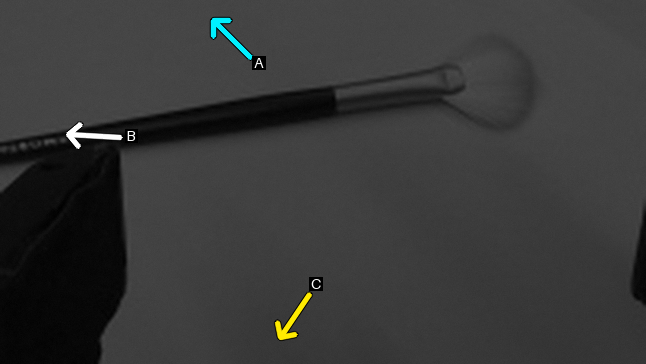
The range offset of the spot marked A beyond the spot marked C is 55 mm.
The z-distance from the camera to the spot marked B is 185 mm.
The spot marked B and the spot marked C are 81 mm apart.
